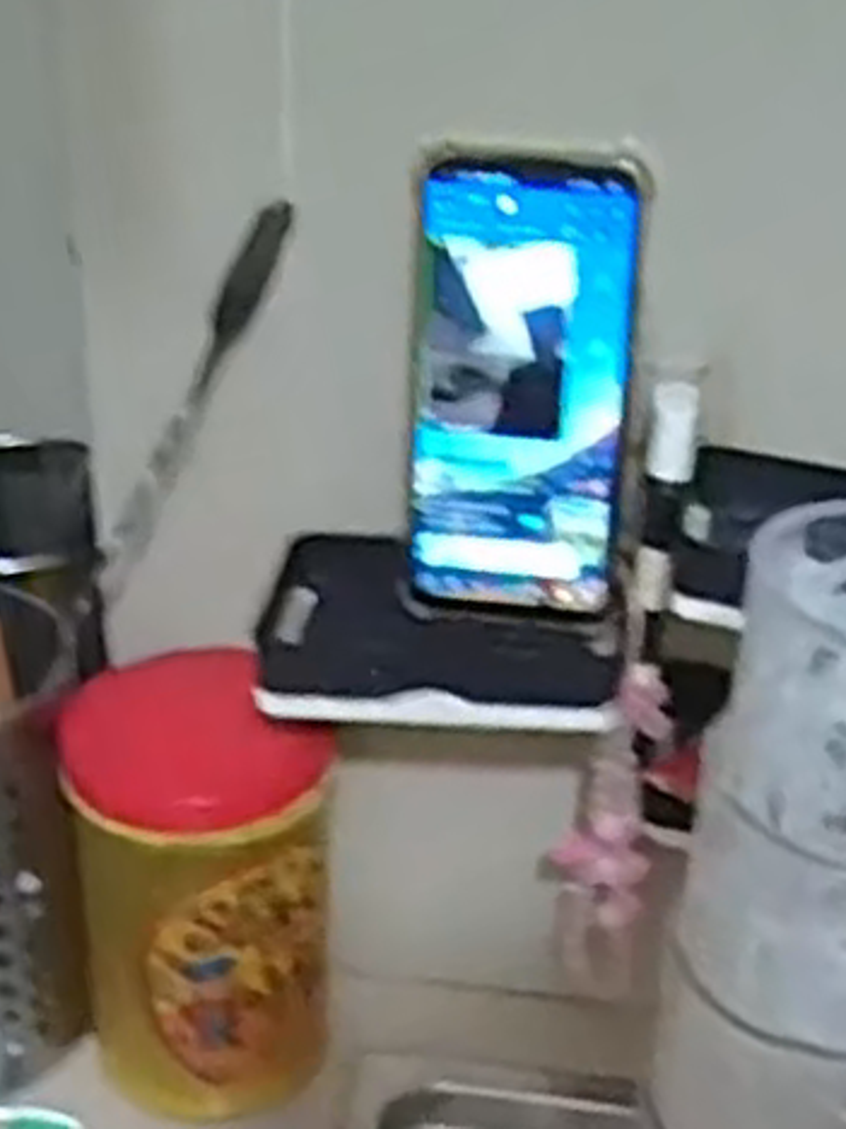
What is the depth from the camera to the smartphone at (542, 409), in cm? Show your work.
Edges: (539, 148), (514, 612)
True size across the line of sight: about 15.8 cm
Size in the image = sqrt((539 - 514)^2 + (612 - 148)^2) = 465 px
Focal length: about 1620 px
Depth = focal length * true size / size in the image = 1620 * 15.8 / 465 = 55.0 cm
